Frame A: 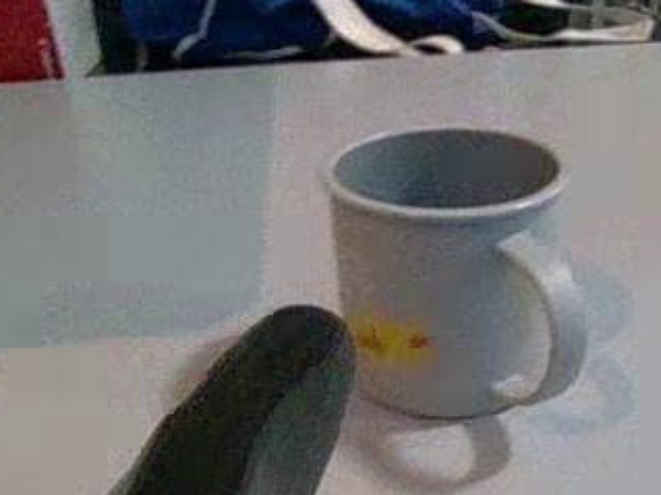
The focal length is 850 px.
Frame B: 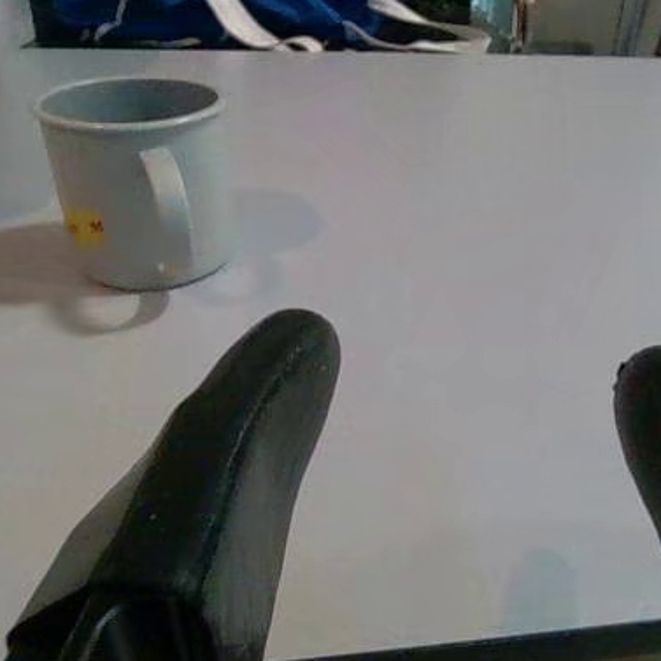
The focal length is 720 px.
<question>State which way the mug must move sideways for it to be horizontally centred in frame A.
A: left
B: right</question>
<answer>A</answer>
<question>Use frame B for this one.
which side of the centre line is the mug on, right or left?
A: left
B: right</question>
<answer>A</answer>
